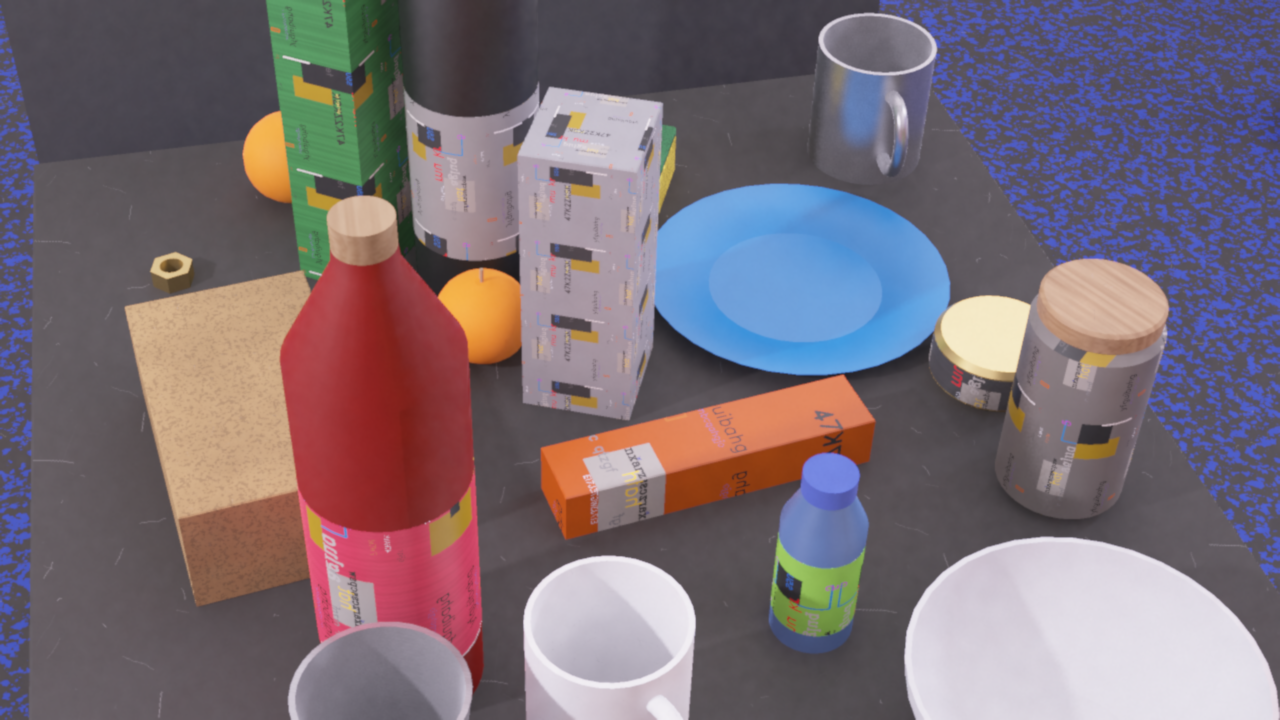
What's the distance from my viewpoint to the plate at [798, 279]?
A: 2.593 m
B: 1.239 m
B
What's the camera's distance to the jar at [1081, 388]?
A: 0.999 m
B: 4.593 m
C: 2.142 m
A
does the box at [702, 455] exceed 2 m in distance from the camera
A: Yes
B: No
B
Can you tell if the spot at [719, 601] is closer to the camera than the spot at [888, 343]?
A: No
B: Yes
B
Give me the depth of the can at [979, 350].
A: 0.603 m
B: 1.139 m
B
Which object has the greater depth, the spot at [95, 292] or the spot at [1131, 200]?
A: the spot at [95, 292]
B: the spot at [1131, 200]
B
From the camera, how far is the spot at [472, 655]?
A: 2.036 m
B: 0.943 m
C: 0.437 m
B
